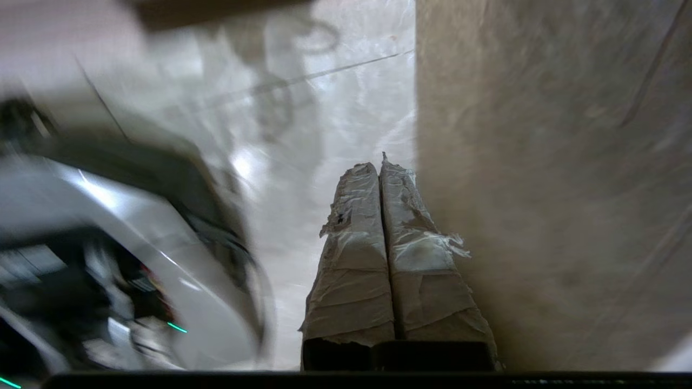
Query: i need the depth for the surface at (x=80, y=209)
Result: 16.7 inches
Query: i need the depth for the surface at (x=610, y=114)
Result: 13.3 inches
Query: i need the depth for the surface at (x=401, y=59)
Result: 27.7 inches
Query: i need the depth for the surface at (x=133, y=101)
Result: 23.2 inches
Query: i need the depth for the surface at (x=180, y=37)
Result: 21.7 inches
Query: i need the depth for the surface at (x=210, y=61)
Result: 23.1 inches
